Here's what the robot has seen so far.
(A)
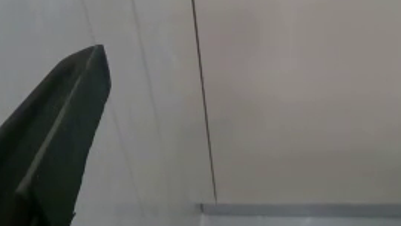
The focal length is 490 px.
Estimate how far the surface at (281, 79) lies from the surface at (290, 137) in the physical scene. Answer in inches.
About 4.1 in

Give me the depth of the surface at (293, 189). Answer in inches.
About 28.6 in

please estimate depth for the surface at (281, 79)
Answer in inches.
About 22.7 in

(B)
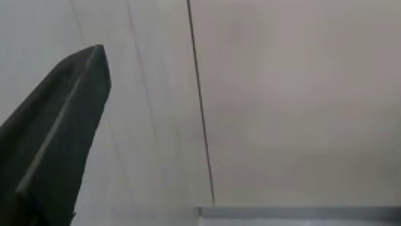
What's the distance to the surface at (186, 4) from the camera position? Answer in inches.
About 20.2 in

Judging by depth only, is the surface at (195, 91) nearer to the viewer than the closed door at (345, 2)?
No

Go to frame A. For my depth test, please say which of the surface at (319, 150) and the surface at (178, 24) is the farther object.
The surface at (319, 150)

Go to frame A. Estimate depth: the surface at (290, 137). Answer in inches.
About 25.5 in

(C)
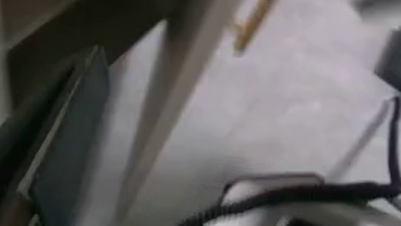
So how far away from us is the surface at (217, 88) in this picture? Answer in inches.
About 38.7 in

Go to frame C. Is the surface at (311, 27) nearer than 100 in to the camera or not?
Yes

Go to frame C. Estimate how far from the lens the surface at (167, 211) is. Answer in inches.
About 33.9 in

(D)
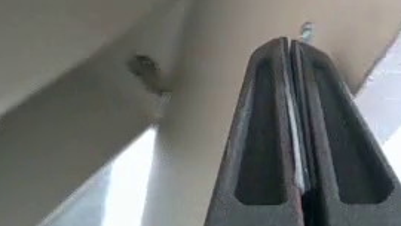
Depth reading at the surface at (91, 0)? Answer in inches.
About 18.8 in

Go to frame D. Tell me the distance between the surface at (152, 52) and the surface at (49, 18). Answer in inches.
About 7.4 in

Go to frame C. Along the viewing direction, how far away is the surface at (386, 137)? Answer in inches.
About 42.5 in

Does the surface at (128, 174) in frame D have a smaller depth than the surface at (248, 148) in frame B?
No

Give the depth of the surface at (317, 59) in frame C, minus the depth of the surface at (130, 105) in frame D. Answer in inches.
14.6 in

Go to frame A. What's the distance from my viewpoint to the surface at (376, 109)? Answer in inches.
About 23.4 in

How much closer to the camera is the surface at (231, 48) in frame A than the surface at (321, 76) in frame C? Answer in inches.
20.8 in

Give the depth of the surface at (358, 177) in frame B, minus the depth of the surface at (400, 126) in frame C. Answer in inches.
-16.3 in

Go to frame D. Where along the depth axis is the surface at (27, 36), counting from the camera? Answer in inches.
About 17.0 in

